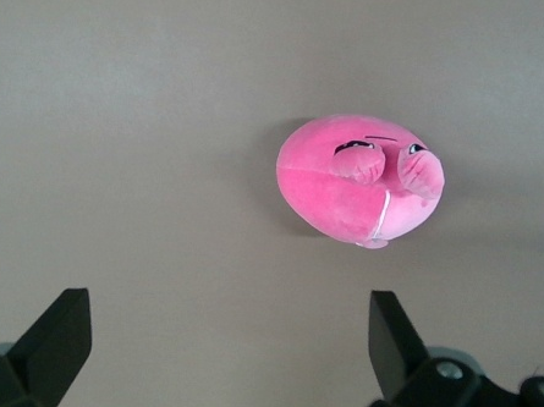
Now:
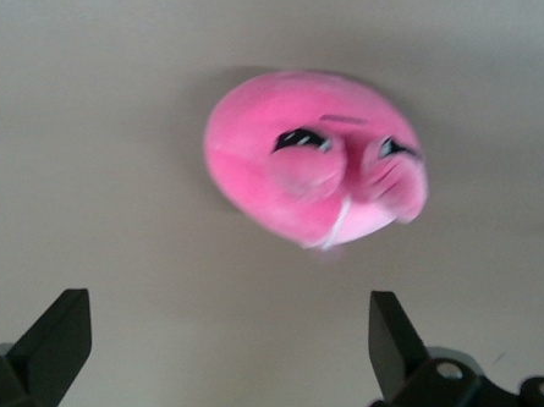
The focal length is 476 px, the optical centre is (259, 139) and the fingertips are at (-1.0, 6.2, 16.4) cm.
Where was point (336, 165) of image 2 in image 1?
[380, 156]
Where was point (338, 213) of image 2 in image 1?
[382, 205]
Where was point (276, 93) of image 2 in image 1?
[331, 124]
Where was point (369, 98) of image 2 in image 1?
[398, 127]
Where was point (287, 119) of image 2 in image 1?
[341, 139]
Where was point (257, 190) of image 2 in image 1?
[320, 194]
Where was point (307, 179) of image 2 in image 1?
[361, 165]
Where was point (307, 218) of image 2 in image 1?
[360, 212]
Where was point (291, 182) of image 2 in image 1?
[350, 169]
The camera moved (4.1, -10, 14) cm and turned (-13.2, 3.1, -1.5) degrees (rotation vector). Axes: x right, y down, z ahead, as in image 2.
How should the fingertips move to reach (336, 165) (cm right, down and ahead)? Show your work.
Same point in image 1: (380, 156)
Lens distortion: small
Corrected for the turn = (380, 156) rotated by (13.2, -3.1, 1.5) degrees = (356, 48)
Disparity in y = 48 − 165 = -117 px
Pixels from centre = 48 − 139 = -91 px
Depth = (focal length × move down − pixels from centre × move ahead) / disparity = (476 × (-10) − (-91) × 14) / (-117) = (-4760 − (-1274)) / (-117) = -3486 / (-117) = 29.8 cm
Right of the camera = (x − centre x) × depth / focal length = (336 − 259) × 29.8 / 476 = 4.8 cm
Down from the camera = (y − centre y) × depth / focal length = (165 − 139) × 29.8 / 476 = 1.6 cm
Offset = (right, down, depth) − fingertips = (4.8, 1.6, 29.8) − (-1.0, 6.2, 16.4) = (5.8, -4.6, 13.4) cm
Between the fingers? no
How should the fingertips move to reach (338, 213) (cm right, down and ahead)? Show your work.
Same point in image 1: (382, 205)
Lens distortion: small
Corrected for the turn = (382, 205) rotated by (13.2, -3.1, 1.5) degrees = (354, 97)
Disparity in y = 97 − 213 = -116 px
Pixels from centre = 97 − 139 = -42 px
Depth = (focal length × move down − pixels from centre × move ahead) / disparity = (476 × (-10) − (-42) × 14) / (-116) = (-4760 − (-588)) / (-116) = -4172 / (-116) = 36.0 cm
Right of the camera = (x − centre x) × depth / focal length = (338 − 259) × 36.0 / 476 = 6.0 cm
Down from the camera = (y − centre y) × depth / focal length = (213 − 139) × 36.0 / 476 = 5.6 cm
Offset = (right, down, depth) − fingertips = (6.0, 5.6, 36.0) − (-1.0, 6.2, 16.4) = (7.0, -0.6, 19.6) cm
Between the fingers? no
